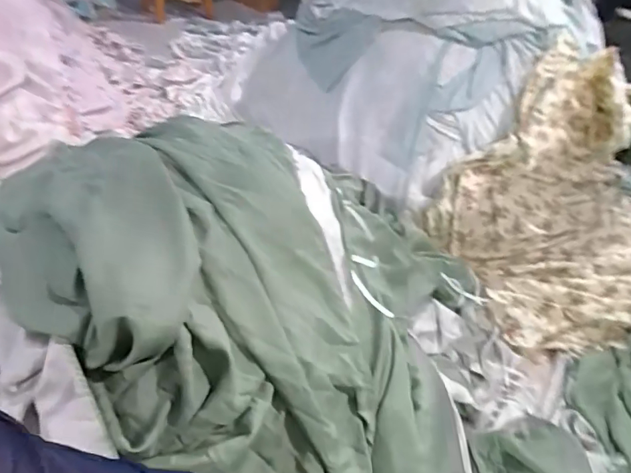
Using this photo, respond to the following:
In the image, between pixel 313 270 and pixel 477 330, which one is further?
pixel 477 330

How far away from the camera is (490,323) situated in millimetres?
1131

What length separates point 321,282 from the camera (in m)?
0.709

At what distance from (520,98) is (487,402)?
0.982 metres

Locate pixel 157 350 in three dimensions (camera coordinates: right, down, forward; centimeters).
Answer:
(-19.3, 14.0, 55.3)

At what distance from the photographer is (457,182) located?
51.86 inches

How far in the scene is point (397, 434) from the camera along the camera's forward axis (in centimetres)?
77.8

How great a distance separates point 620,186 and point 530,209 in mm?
410

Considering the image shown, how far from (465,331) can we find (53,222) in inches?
36.02

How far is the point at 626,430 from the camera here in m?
0.895

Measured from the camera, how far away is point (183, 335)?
22.57 inches

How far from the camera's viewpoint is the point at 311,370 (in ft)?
2.211

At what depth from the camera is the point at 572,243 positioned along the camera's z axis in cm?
133.0

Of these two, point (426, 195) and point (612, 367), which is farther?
point (426, 195)

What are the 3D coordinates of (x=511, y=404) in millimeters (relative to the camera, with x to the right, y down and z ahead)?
(433, 373, 979)

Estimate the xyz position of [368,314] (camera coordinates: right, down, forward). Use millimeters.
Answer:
(94, 140, 794)

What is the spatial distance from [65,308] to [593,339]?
1219 mm

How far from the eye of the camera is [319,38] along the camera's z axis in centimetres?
160.4

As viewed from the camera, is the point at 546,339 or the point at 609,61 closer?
the point at 546,339

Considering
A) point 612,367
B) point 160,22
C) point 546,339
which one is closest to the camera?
point 612,367

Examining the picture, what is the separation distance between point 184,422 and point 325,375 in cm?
22.6

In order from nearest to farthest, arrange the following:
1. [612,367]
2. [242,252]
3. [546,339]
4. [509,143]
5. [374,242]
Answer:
[242,252] < [374,242] < [612,367] < [546,339] < [509,143]

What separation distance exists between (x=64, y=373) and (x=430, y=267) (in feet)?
2.761
